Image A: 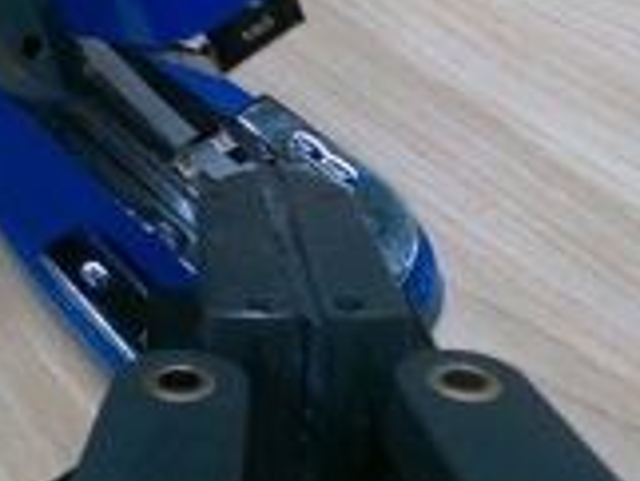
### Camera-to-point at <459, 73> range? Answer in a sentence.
I'd say 19 cm.

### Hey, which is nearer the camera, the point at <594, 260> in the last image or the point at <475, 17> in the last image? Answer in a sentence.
It looks like the point at <594, 260> in the last image is nearer.

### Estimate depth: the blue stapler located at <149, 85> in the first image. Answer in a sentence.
The blue stapler located at <149, 85> in the first image sits about 15 cm away.

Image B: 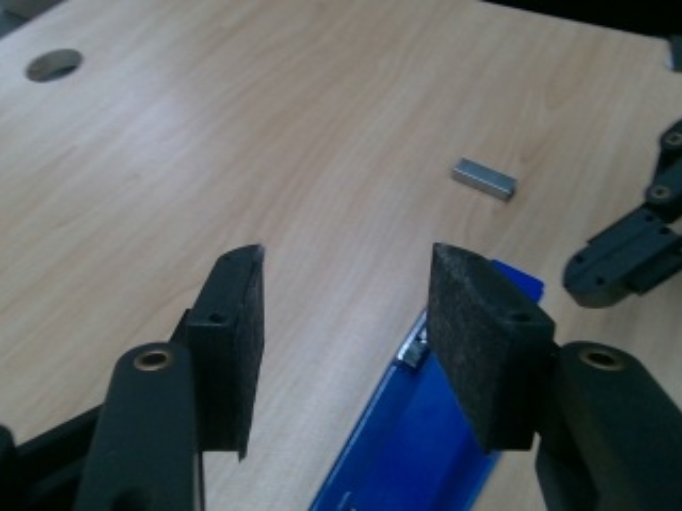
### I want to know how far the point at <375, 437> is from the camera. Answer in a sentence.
The point at <375, 437> sits about 19 cm away.

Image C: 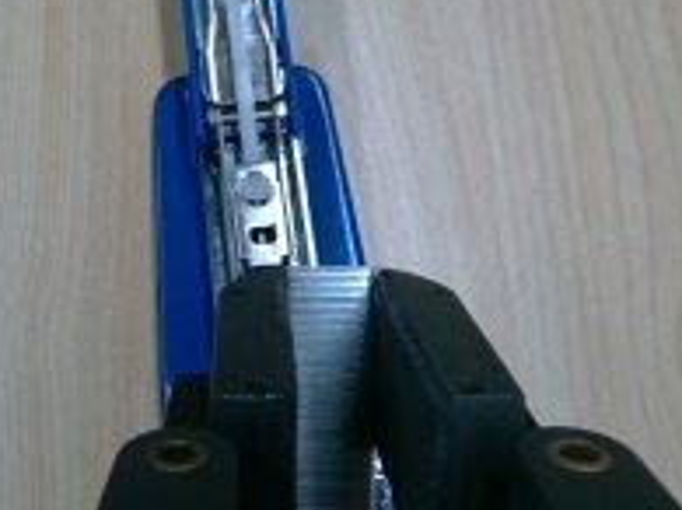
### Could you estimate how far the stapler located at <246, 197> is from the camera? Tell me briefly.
About 18 cm from the camera.

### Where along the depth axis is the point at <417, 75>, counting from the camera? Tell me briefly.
Estimated at 23 cm.

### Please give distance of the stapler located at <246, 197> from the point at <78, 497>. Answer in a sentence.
I'd say 9 cm.

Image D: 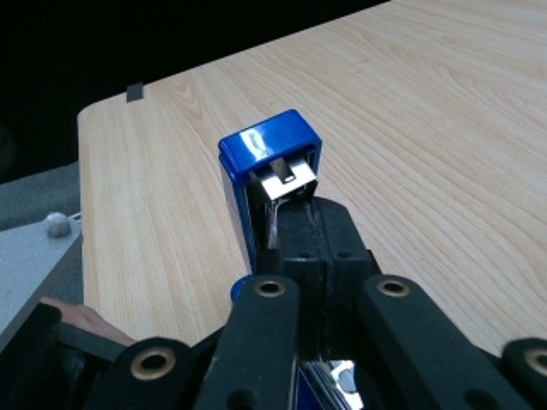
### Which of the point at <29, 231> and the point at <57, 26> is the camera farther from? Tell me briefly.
Farther: the point at <57, 26>

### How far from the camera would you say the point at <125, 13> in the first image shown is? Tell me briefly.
Approximately 9 cm.

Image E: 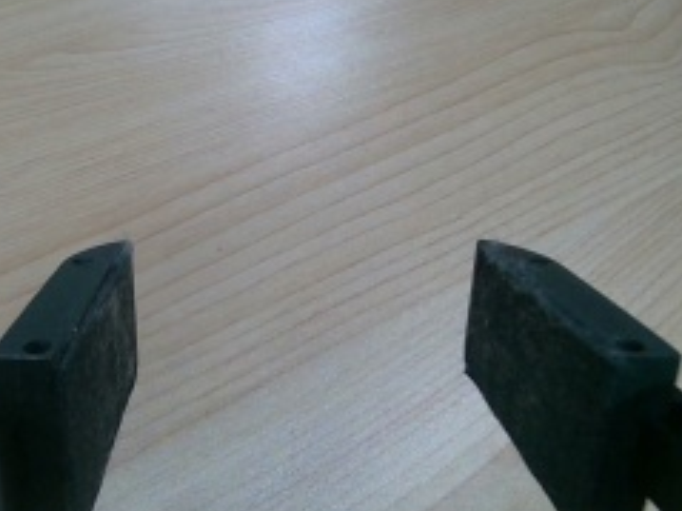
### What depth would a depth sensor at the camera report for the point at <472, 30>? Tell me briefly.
Depth: 29 cm.

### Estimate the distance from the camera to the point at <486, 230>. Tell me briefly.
Roughly 21 cm.

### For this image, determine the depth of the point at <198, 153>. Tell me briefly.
About 22 cm from the camera.

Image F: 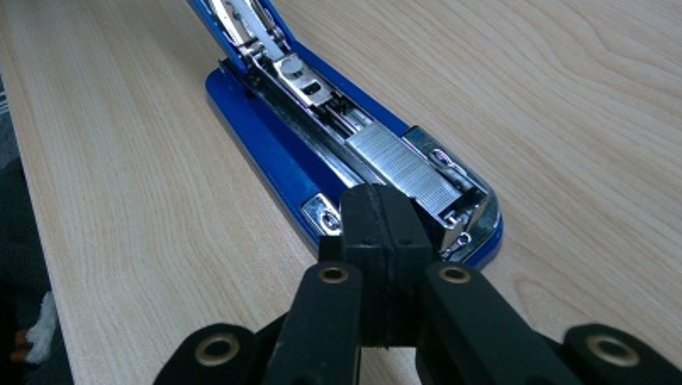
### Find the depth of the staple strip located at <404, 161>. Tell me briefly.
Depth: 10 cm.

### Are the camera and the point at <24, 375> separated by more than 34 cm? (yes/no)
no

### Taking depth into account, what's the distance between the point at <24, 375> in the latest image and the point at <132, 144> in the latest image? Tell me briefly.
Best guess: 13 cm.

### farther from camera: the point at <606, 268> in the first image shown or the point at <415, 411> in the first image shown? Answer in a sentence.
I think the point at <606, 268> in the first image shown.

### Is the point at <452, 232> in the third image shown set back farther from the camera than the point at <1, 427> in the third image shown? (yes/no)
yes

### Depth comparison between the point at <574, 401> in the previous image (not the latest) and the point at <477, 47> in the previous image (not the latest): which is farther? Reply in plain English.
Farther: the point at <477, 47> in the previous image (not the latest)

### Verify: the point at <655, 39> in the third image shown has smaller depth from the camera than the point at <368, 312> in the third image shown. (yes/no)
no

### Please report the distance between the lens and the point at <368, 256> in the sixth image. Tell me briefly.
8 cm or so.

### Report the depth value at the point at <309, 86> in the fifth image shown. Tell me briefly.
Depth: 25 cm.

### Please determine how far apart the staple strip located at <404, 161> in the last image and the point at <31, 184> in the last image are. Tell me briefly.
Somewhere around 16 cm.

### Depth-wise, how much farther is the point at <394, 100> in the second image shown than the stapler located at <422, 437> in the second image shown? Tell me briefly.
About 16 cm further away.

